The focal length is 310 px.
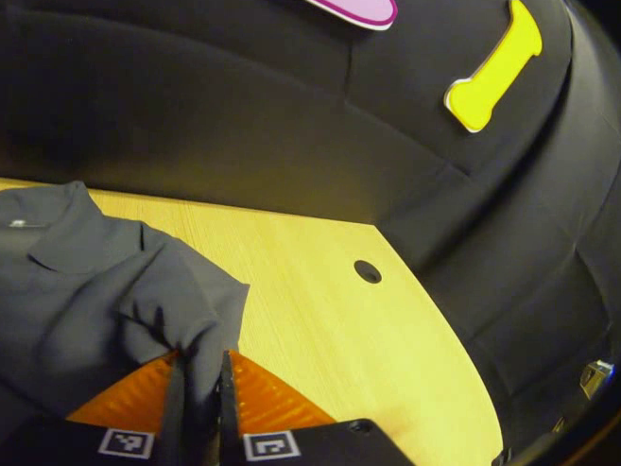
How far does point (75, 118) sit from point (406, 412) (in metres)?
0.47

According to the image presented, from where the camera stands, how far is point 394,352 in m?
0.32

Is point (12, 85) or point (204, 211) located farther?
point (204, 211)

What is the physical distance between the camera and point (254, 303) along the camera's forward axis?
0.930 ft

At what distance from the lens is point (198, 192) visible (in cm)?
35.0

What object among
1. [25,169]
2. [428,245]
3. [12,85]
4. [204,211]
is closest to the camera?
[12,85]

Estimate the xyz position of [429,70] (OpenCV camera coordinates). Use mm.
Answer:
(157, -201, 287)

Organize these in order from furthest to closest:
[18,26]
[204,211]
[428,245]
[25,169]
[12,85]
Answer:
[428,245] → [204,211] → [25,169] → [12,85] → [18,26]

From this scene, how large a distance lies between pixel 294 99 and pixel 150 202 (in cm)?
21.7

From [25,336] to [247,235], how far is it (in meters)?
0.27

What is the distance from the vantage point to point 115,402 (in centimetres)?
7.5

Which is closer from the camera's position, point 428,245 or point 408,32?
point 408,32

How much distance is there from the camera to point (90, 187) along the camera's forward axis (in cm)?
28.0

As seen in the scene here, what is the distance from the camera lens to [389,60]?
261 mm

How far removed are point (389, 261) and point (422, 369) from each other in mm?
207

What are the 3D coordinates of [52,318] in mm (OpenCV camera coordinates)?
(-170, 73, 144)

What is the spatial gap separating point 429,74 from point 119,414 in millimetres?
409

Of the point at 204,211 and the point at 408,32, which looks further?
the point at 204,211

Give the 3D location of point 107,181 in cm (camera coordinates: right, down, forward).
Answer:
(-22.7, -6.8, 28.1)

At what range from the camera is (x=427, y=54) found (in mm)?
266

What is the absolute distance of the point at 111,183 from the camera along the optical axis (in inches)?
11.33

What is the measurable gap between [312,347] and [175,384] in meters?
0.19

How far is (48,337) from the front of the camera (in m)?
0.13
